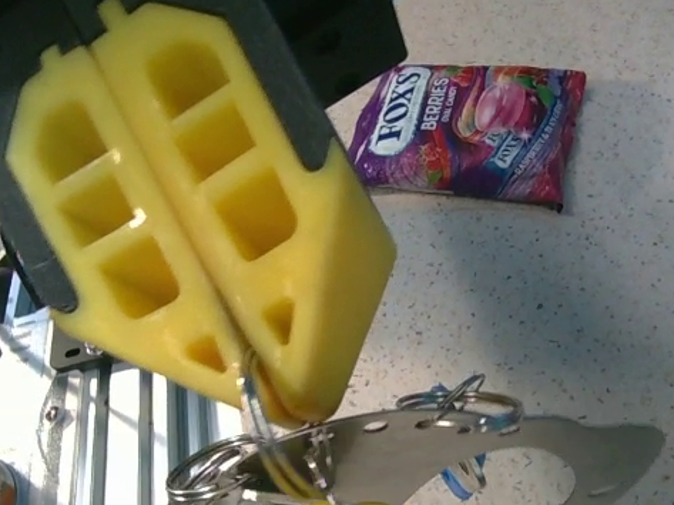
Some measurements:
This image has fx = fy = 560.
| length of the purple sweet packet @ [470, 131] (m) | 0.159 |
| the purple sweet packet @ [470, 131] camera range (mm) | 384 |
